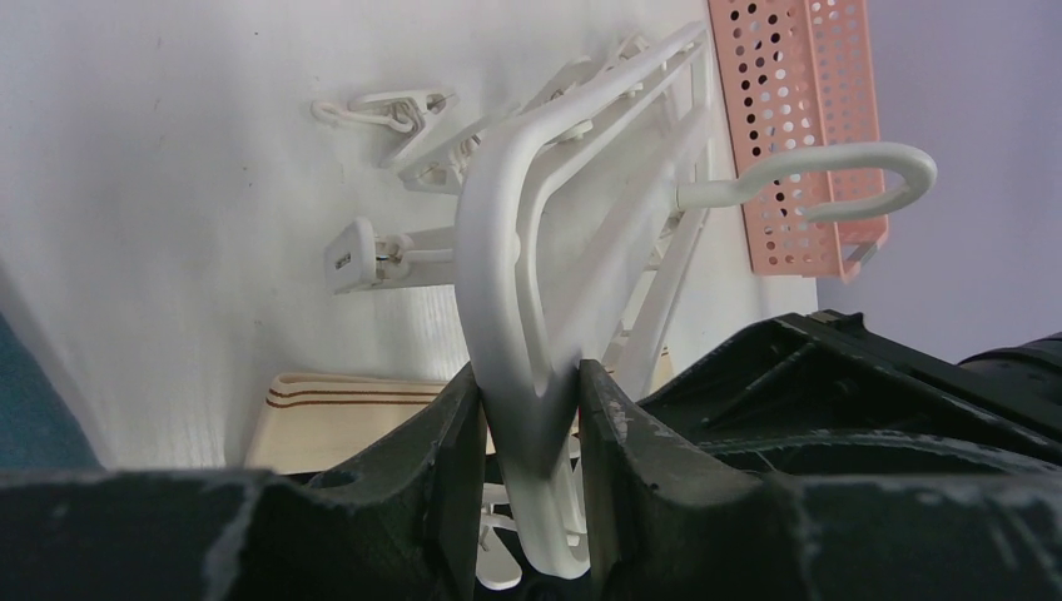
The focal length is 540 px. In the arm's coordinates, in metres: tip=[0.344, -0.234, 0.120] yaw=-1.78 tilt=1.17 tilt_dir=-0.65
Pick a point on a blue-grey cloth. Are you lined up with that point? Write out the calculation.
Blue-grey cloth: pixel (41, 437)
Going straight down, the gripper lands at: (348, 365)
Gap right in the picture ≈ -0.096 m
Gap up in the picture ≈ -0.016 m
Picture right, in the arm's axes = (cos(yaw), sin(yaw)) = (cos(-1.78), sin(-1.78)) = (-0.208, -0.978)
Picture up, in the arm's axes = (-sin(yaw), cos(yaw)) = (0.978, -0.208)
Move = gap right * picture right + gap up * picture up = -0.096 * (-0.208, -0.978) + (-0.016) * (0.978, -0.208) = (0.004, 0.097) m
New position = tip + move = (0.344, -0.234) + (0.004, 0.097) = (0.348, -0.137) m
Length of the move = sqrt(0.004^2 + 0.097^2) = 0.097 m
Lined up (within 0.02 m)? 0.097 >= 0.02, so no
